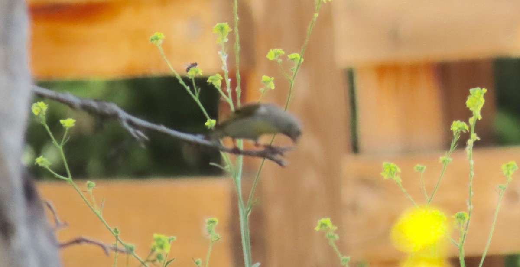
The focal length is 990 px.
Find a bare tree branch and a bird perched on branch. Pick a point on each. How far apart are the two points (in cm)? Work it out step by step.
Bare tree branch: pixel (140, 125), depth ~ 129.4 cm
Bird perched on branch: pixel (259, 122), depth ~ 112.0 cm
Offset across the image ~ 15.5 cm
Depth offset = 129.4 - 112.0 = 17.4 cm
Total distance = sqrt(offset across the image**2 + depth offset**2) = sqrt(15.5**2 + 17.4**2) = 23.3 cm
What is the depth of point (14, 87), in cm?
132.2
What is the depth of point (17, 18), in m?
1.342
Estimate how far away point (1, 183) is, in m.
1.283
